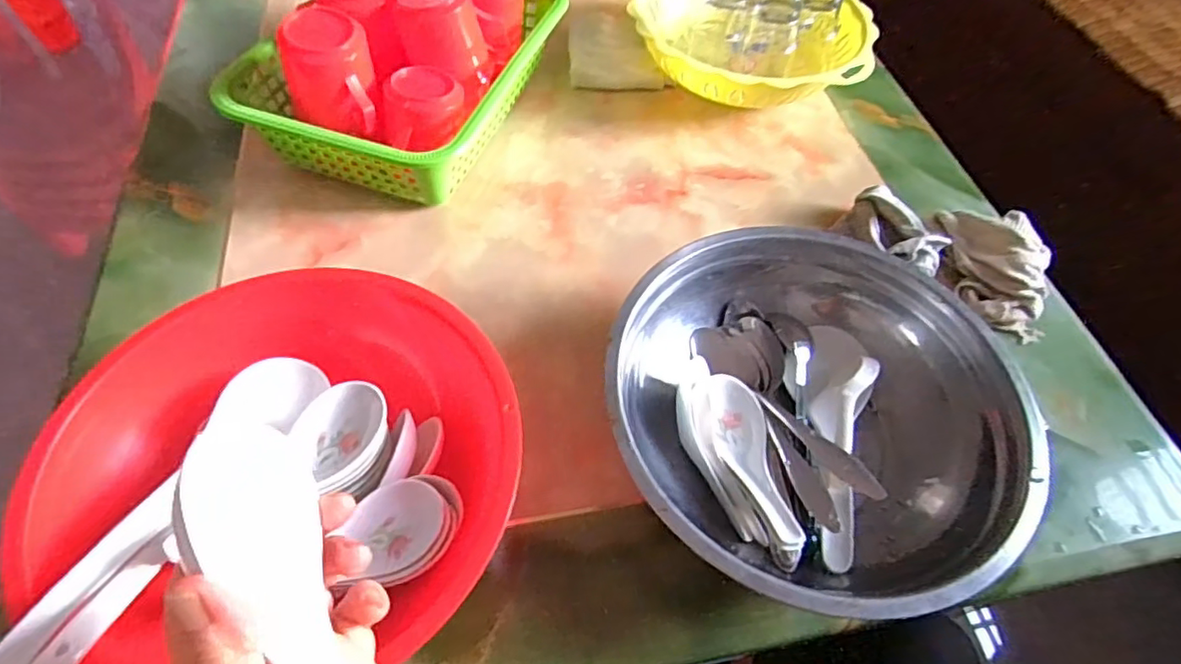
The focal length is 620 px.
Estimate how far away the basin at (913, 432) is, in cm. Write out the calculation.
Edge pixels: (614, 426), (1048, 426)
Real size ≈ 28.3 cm
Size in the image = 1048 − 614 = 434 px
Depth = focal length × real size ÷ size in the image = 620 × 28.3 ÷ 434 = 40.4 cm
